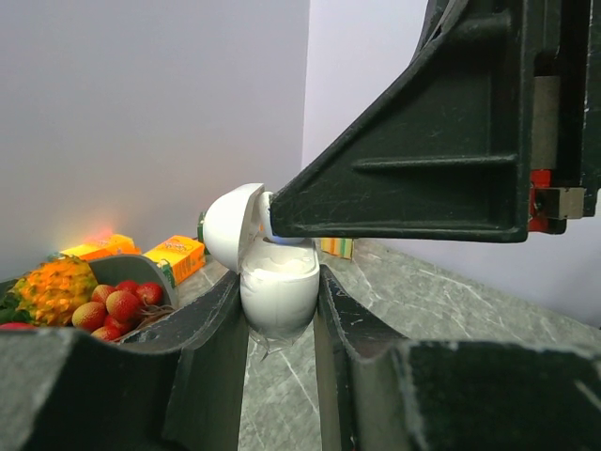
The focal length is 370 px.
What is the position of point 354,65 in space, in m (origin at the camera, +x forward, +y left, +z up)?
(0.795, -0.120, 0.353)

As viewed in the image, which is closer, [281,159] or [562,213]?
[562,213]

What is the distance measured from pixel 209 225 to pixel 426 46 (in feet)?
0.277

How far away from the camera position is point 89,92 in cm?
58.5

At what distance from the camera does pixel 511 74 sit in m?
0.103

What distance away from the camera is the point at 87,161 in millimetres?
622

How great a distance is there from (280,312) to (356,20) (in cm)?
81.5

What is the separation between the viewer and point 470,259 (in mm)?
756

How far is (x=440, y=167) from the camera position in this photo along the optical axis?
0.112m

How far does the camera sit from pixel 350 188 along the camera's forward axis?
0.123 m

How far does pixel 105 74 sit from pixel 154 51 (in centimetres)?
9.4

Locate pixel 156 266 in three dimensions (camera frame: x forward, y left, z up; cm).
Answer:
(60.1, 23.4, -6.3)

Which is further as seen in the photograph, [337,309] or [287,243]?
[287,243]

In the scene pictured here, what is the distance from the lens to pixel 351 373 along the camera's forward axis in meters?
0.032

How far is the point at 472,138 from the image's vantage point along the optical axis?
11.3 cm

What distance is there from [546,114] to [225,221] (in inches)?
3.90

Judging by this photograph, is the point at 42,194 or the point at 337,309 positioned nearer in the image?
the point at 337,309

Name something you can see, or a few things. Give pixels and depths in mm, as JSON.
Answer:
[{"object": "white charging case", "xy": [277, 301], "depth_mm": 101}]
